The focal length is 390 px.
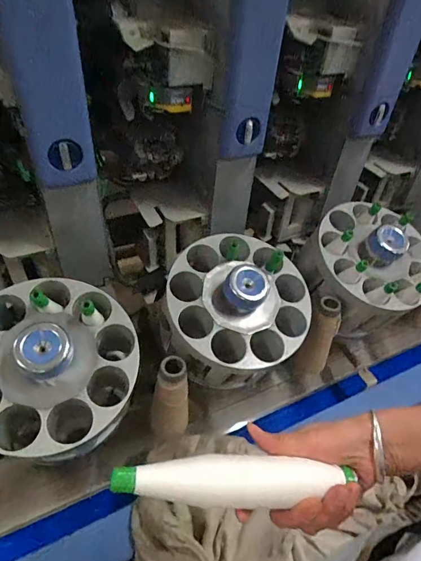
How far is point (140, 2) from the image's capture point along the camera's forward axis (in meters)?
0.576

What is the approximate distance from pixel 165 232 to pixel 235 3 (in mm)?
440

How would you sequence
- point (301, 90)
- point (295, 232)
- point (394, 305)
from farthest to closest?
point (295, 232) → point (301, 90) → point (394, 305)

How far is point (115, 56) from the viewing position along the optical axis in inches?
23.58

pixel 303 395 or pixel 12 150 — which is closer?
pixel 12 150

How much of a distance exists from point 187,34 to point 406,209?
915mm

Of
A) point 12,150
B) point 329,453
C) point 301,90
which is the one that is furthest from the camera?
point 301,90

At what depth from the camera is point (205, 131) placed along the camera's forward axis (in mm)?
708

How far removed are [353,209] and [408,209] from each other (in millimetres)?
513

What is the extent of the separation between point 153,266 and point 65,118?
39.4cm

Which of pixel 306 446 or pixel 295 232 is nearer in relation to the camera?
pixel 306 446

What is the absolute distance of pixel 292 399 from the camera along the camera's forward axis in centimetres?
130.0

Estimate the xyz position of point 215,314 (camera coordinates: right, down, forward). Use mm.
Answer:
(8, 54, 627)

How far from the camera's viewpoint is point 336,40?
0.786 metres

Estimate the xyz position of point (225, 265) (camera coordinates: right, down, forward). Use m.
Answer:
(0.026, -0.026, 0.678)

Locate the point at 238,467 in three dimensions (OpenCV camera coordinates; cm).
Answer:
(2.3, 15.0, 31.4)

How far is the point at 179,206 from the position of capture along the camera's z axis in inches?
31.66

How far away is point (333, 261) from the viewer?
74.4 cm

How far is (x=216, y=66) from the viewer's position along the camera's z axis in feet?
1.996

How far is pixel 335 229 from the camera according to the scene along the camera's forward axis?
0.795 meters

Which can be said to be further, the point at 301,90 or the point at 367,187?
the point at 367,187

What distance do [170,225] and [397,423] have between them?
0.585 m

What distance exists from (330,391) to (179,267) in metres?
0.828
